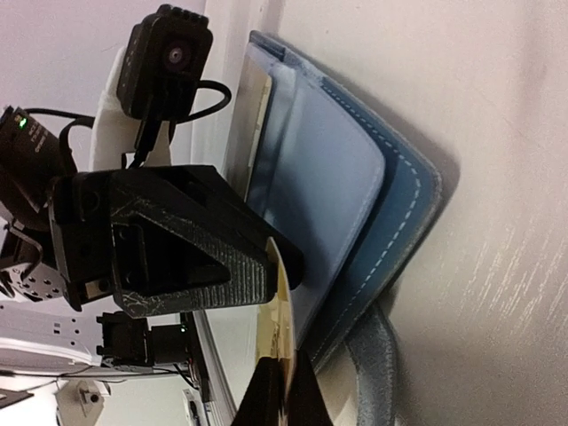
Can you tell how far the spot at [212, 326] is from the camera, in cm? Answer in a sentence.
Relative to the camera, the spot at [212, 326] sits at a depth of 34.5 cm.

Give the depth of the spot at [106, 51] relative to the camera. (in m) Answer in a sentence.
The spot at [106, 51] lies at roughly 0.411 m from the camera.

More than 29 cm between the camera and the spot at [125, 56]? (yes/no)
No.

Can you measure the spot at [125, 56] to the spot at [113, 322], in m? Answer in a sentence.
The direct distance between the spot at [125, 56] and the spot at [113, 322] works out to 0.385 m.

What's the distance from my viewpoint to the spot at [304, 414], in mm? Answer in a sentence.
In this image, the depth of the spot at [304, 414] is roughly 61 mm.

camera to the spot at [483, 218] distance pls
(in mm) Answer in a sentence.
The spot at [483, 218] has a depth from the camera of 49 mm.

